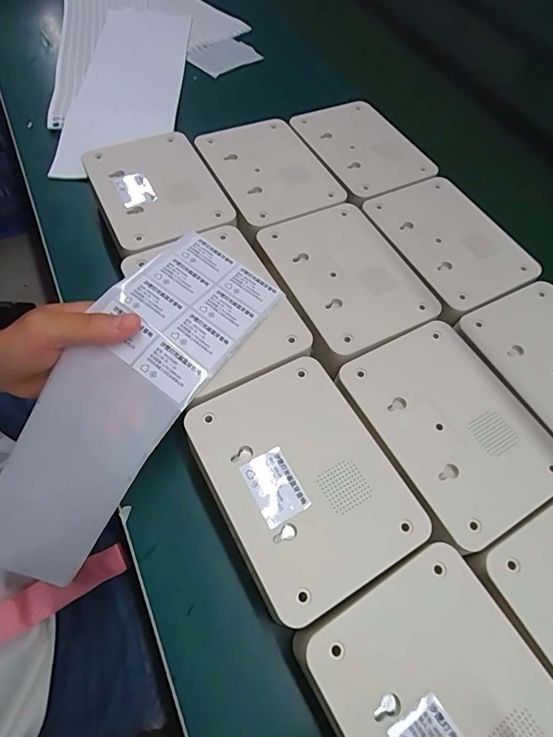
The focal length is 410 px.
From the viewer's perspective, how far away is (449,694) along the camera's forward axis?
20.2 cm

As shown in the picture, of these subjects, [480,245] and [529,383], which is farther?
[480,245]

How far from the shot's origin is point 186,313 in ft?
0.94

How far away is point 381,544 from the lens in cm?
23.4

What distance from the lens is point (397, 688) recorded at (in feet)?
0.66

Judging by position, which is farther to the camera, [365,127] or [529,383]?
[365,127]

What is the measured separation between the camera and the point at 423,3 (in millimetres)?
830

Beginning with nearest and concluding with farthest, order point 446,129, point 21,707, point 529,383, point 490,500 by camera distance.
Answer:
point 490,500 → point 529,383 → point 21,707 → point 446,129

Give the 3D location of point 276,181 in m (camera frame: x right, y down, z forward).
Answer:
(0.000, -0.174, 0.376)

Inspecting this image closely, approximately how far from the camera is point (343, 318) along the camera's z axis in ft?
1.01

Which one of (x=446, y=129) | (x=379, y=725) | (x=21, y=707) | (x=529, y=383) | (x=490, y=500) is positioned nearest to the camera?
(x=379, y=725)

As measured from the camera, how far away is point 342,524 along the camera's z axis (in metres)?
0.24

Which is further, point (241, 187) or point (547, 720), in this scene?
point (241, 187)

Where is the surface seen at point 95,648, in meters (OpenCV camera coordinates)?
(-0.176, 0.273, 0.395)

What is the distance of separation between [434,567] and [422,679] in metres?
0.05

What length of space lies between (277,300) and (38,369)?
174 millimetres

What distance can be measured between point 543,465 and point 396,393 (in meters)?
0.10

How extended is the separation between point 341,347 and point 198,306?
0.11 metres

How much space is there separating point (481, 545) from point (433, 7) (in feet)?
3.32

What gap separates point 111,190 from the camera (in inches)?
14.10

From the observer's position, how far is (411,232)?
35.6 centimetres

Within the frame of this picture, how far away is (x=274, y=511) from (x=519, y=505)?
0.15 metres

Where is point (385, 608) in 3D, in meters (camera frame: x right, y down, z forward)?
(0.059, 0.130, 0.219)
